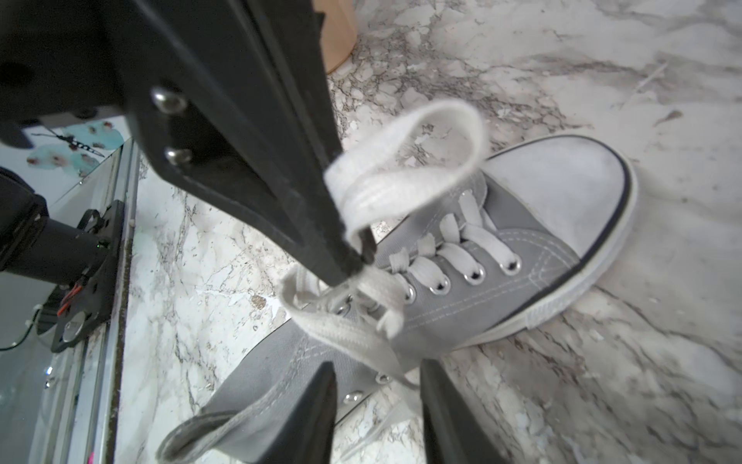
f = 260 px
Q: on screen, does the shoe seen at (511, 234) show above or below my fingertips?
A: above
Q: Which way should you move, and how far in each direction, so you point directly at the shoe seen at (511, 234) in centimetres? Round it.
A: right 6 cm, then up 3 cm
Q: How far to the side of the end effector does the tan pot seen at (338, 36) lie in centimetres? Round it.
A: left 4 cm
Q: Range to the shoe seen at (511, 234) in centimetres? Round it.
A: about 12 cm
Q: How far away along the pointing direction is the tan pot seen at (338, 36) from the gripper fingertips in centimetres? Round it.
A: about 31 cm
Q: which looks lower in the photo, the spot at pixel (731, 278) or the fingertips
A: the fingertips
